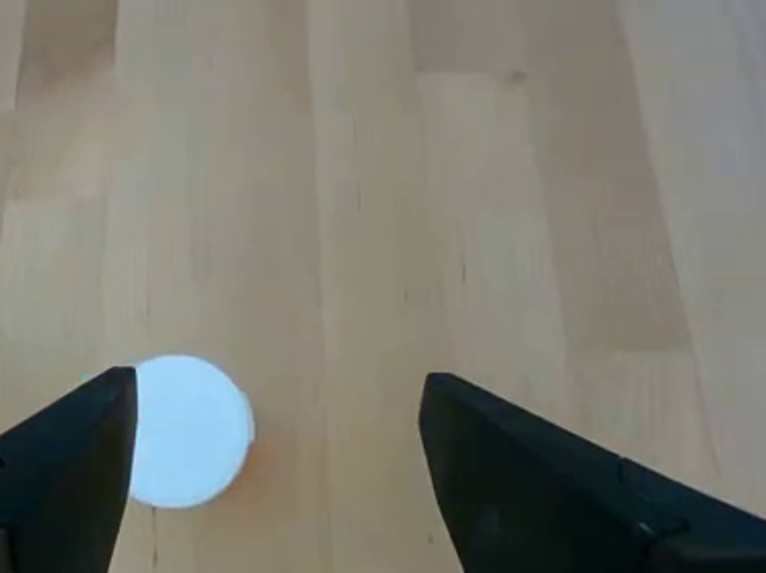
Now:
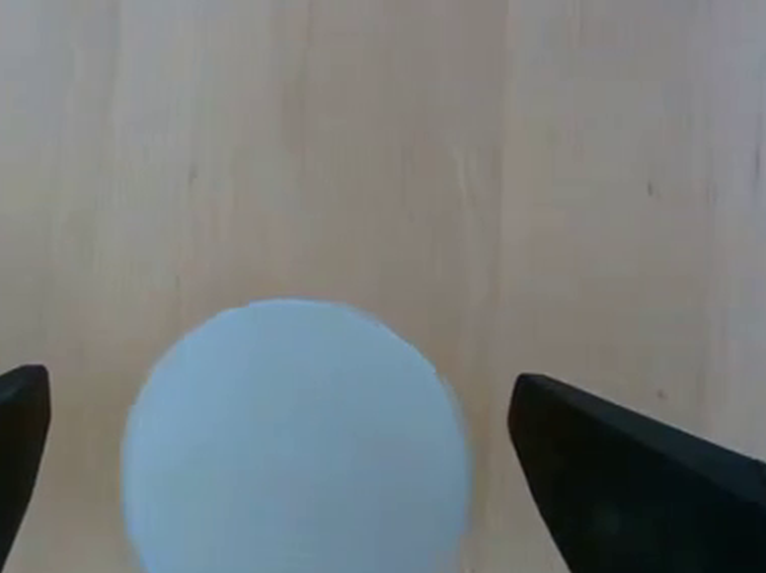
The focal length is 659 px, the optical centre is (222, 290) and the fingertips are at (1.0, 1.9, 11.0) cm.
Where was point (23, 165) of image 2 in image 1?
[56, 315]
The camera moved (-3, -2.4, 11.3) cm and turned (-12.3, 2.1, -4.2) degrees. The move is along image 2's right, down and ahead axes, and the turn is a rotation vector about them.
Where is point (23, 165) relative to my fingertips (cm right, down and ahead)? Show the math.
Match in image 1: (56, 315)
Lens distortion: small
Without the rotation = (56, 315) rotated by (12.3, -2.1, 4.2) degrees = (31, 158)
Disparity in x = 31 - 23 = 8 px, too small to triangulate
Depth by eye ≈ 15.7 cm
Right of the camera = (x - centre x) × depth / focal length = (23 - 222) × 15.7 / 659 = -4.7 cm
Down from the camera = (y - centre y) × depth / focal length = (165 - 290) × 15.7 / 659 = -3.0 cm
Offset = (right, down, depth) - fingertips = (-4.7, -3.0, 15.7) - (1.0, 1.9, 11.0) = (-5.7, -4.9, 4.7) cm
Between the fingers? no
